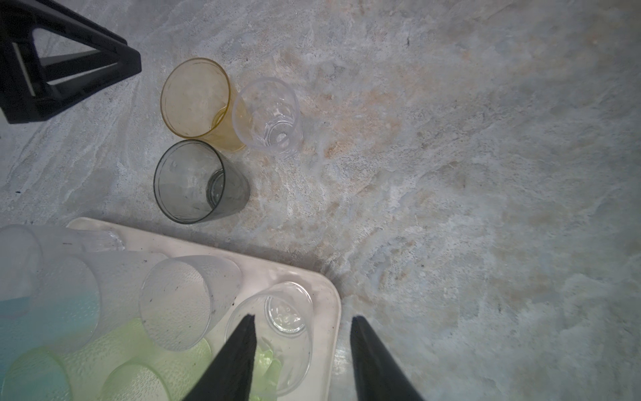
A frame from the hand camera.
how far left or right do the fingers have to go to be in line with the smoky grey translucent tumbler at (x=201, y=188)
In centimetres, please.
12.3 to the left
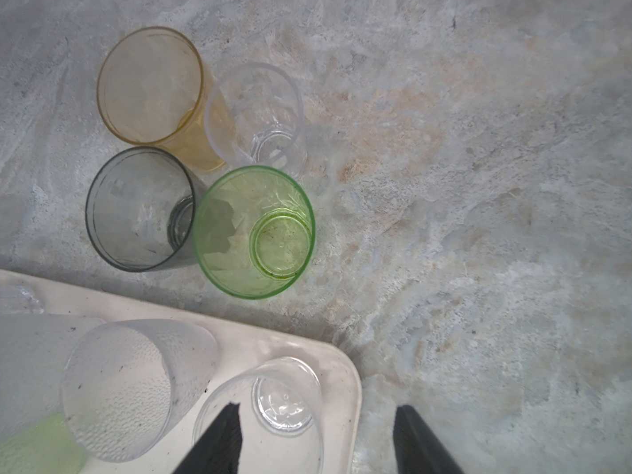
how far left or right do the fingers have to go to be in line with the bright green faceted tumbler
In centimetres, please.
5.2 to the left
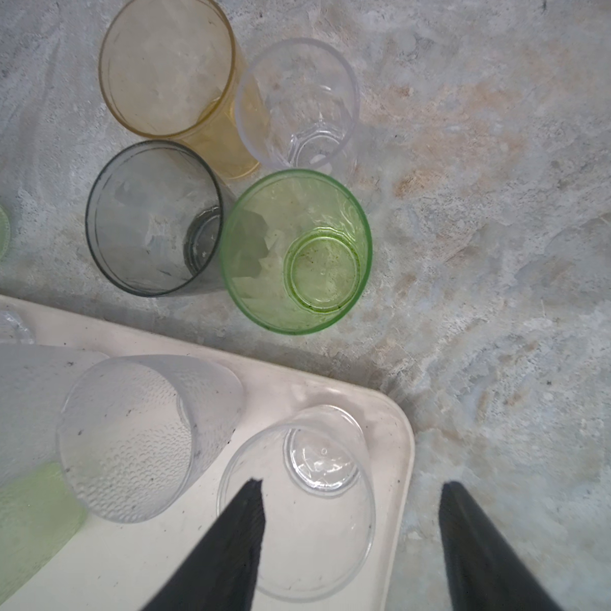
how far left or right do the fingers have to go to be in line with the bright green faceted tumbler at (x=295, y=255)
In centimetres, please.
3.8 to the left
